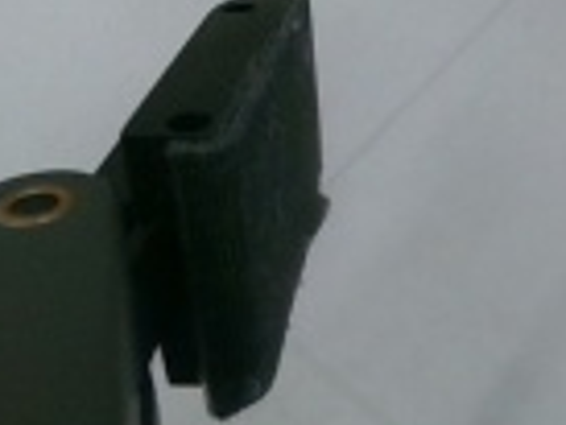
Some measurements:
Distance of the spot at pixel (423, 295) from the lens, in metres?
Looks like 0.184 metres.

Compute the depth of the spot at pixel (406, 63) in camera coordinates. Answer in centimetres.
It's about 21.1 centimetres away.

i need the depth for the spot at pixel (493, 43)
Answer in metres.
0.209 metres or so.

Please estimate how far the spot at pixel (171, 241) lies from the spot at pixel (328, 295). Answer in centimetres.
~10.4 centimetres

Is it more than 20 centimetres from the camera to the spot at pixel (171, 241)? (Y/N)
N

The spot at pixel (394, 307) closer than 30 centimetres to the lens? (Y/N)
Y

